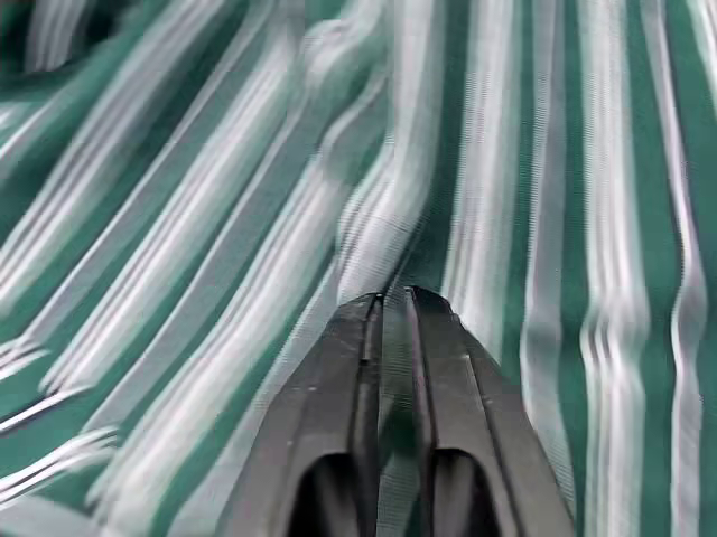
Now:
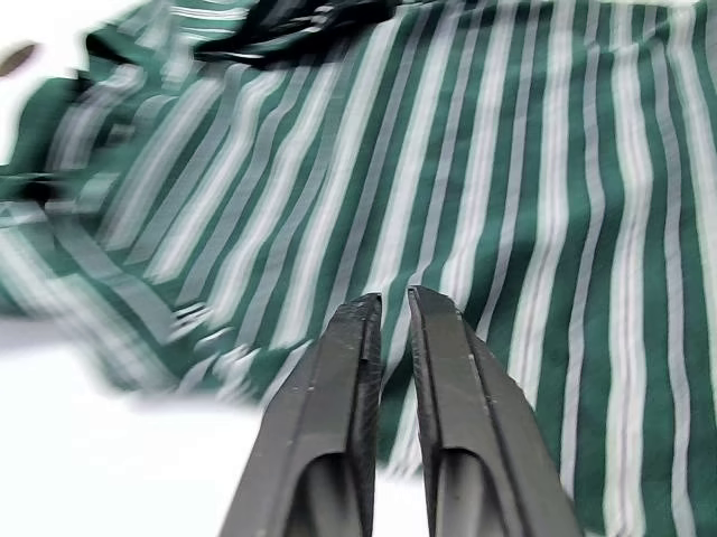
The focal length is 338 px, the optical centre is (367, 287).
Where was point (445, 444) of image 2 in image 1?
on the gripper
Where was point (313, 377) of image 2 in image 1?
on the gripper
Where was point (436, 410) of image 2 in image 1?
on the gripper
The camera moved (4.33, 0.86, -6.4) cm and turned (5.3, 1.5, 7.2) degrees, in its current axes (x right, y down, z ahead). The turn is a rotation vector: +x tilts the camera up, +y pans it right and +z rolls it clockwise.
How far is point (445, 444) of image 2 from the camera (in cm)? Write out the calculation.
Match in image 1: it moves with the camera, so can't triangulate
Depth by eye ≈ 5.4 cm
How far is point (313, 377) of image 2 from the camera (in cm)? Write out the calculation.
Match in image 1: it moves with the camera, so can't triangulate
Depth by eye ≈ 6.4 cm
